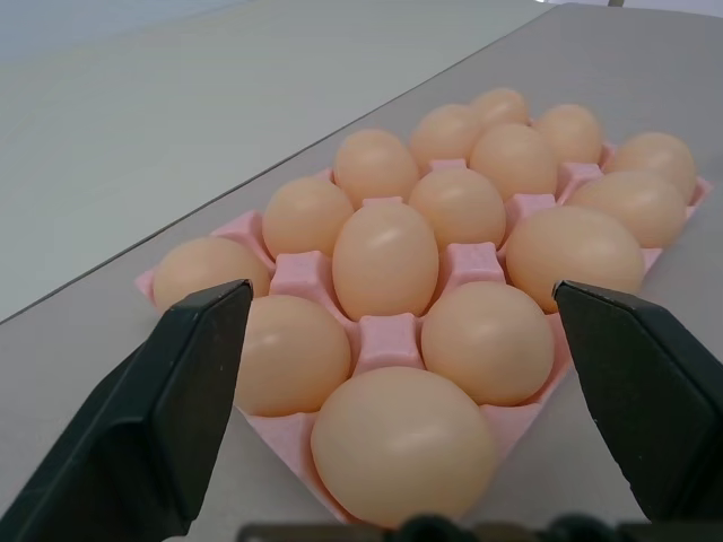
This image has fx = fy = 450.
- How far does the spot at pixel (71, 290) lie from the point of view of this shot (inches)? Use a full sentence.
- Looking through the camera, the spot at pixel (71, 290) is about 8.0 inches away.
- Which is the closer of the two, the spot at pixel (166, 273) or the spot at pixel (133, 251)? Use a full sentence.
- Comparing the spot at pixel (166, 273) with the spot at pixel (133, 251), the nearer to the camera is the spot at pixel (166, 273).
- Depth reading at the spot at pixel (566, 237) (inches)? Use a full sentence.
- The distance between the lens and the spot at pixel (566, 237) is 6.1 inches.
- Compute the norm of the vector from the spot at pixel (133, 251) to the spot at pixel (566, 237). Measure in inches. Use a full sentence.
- Measured in 3D, the distance from the spot at pixel (133, 251) to the spot at pixel (566, 237) is 7.8 inches.
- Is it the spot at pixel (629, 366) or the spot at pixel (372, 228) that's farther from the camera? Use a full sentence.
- Measured from the camera, the farther of the spot at pixel (629, 366) and the spot at pixel (372, 228) is the spot at pixel (372, 228).
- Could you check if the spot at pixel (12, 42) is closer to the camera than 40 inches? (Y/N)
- Y
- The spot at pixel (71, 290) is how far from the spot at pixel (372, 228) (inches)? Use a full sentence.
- Taking depth into account, the spot at pixel (372, 228) and the spot at pixel (71, 290) are 5.8 inches apart.
